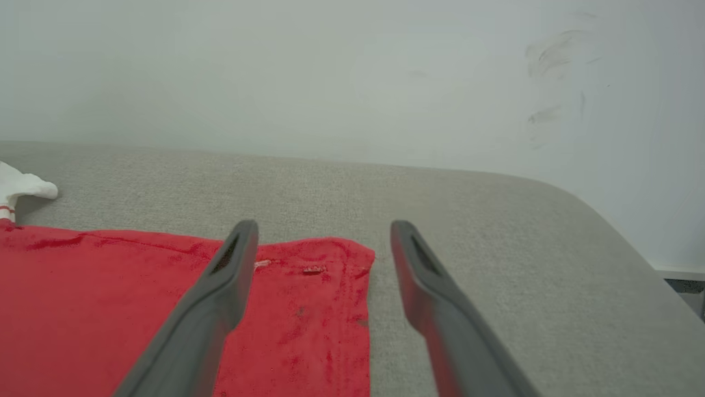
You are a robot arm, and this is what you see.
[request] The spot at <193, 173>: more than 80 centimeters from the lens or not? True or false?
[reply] False
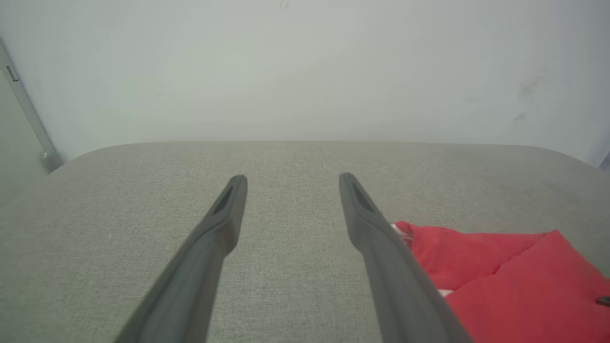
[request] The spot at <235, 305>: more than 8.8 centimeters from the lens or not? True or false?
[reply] True
